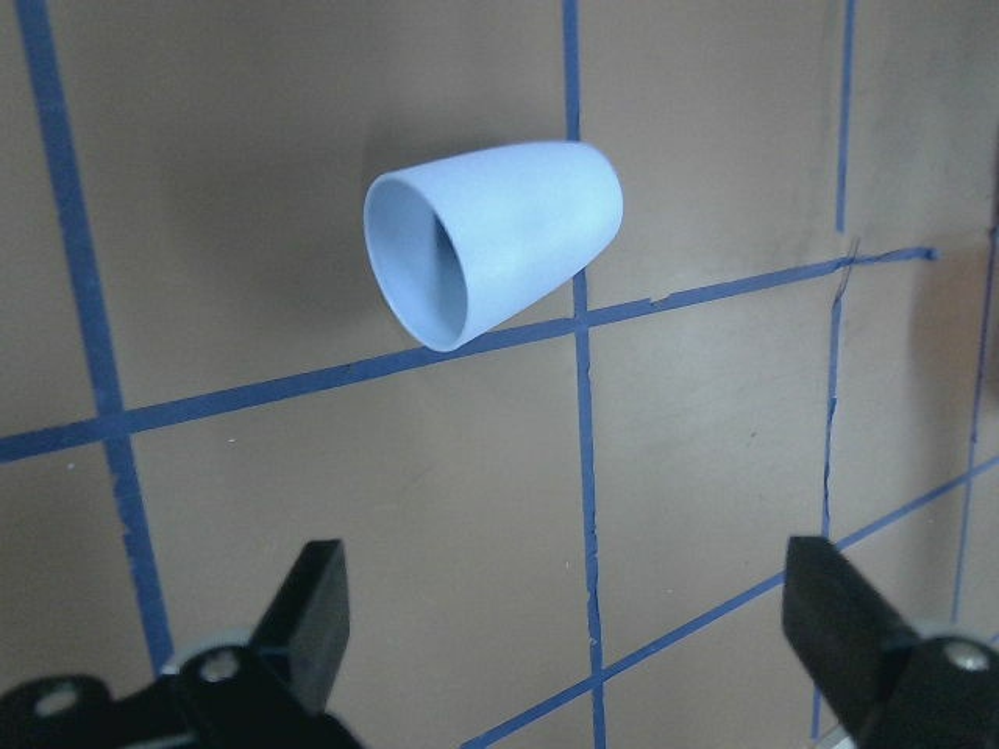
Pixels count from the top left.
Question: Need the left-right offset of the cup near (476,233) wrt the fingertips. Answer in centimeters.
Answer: Approximately 2.9 cm to the left.

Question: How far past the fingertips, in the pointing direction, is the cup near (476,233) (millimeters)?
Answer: About 146 mm, forward only.

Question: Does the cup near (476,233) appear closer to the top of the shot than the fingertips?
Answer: Yes.

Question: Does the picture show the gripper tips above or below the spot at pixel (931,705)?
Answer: In the picture, the gripper tips are above the spot at pixel (931,705).

